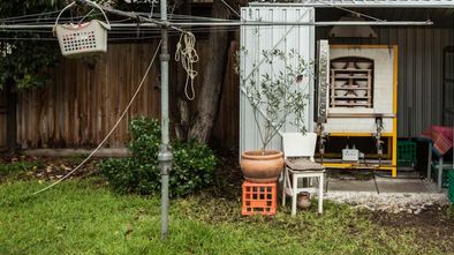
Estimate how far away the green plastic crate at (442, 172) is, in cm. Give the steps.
Edge pixels: (440, 161), (440, 189)
Actual size: about 36.8 cm
Size in pixels = 189 - 161 = 28 px
Focal length: about 480 px
Depth = focal length * actual size / size in pixels = 480 * 36.8 / 28 = 630.9 cm
